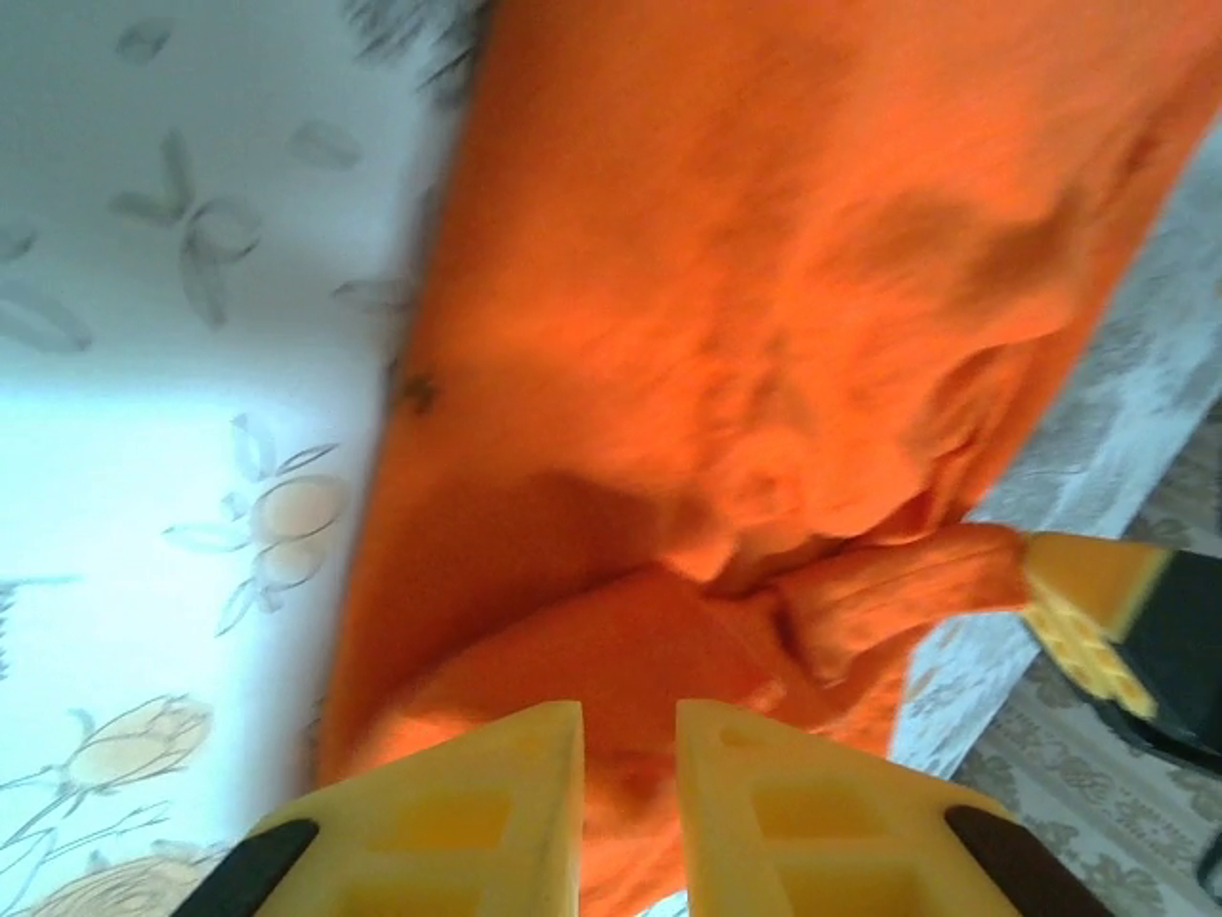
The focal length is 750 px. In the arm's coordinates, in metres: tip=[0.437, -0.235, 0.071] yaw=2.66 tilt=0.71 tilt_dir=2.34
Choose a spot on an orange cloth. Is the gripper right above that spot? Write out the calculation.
Orange cloth: pixel (778, 262)
Spot straight below the gripper: (439, 527)
Offset right in the image ≈ 0.069 m
Offset up in the image ≈ 0.029 m
Image right, in the arm's axes = (cos(yaw), sin(yaw)) = (cos(2.66), sin(2.66)) = (-0.886, 0.463)
Image up, in the arm's axes = (-sin(yaw), cos(yaw)) = (-0.463, -0.886)
Move = offset right · image right + offset up · image up = 0.069 · (-0.886, 0.463) + 0.029 · (-0.463, -0.886) = (-0.075, 0.006) m
Goal = tip + move = (0.437, -0.235) + (-0.075, 0.006) = (0.362, -0.229) m
Length of the move = √((-0.075)² + 0.006²) = 0.075 m
Lined up (within 0.02 m)? 0.075 ≥ 0.02, so no
